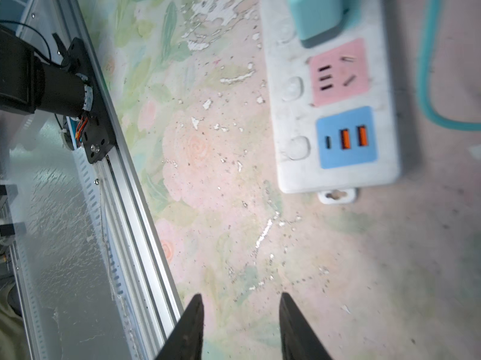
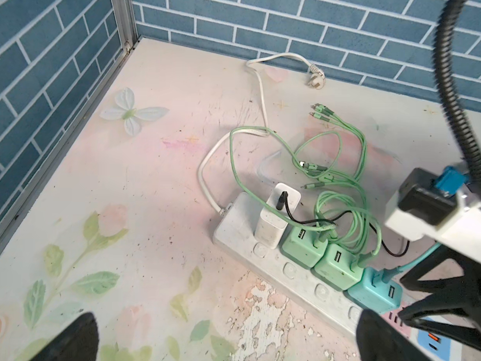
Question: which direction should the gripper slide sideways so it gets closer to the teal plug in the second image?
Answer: right

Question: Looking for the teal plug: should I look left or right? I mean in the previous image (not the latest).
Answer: right

